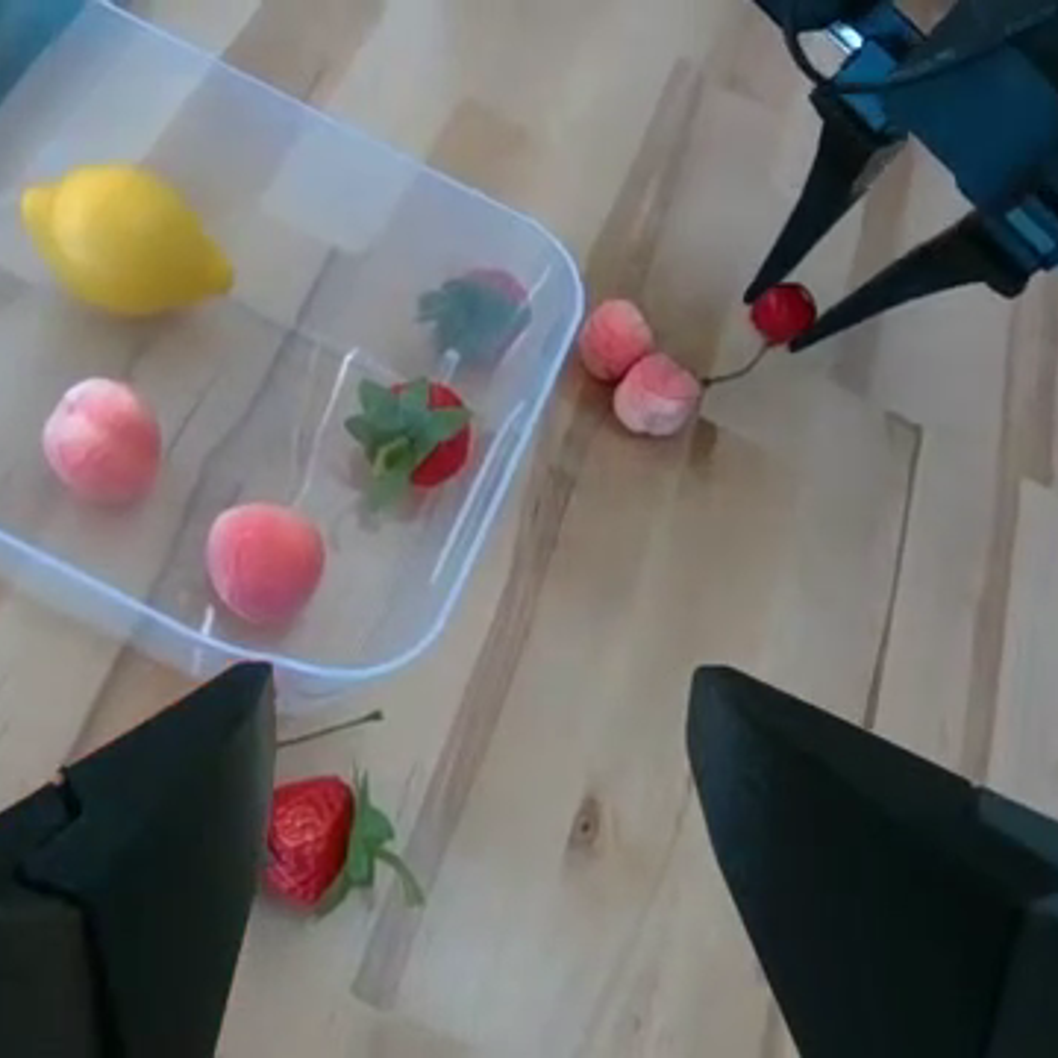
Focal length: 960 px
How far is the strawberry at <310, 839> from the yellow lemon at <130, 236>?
Looks like 17.6cm.
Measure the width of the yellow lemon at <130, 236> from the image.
Best guess: 4.7cm.
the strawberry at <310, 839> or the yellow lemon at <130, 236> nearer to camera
Pretty sure it's the strawberry.
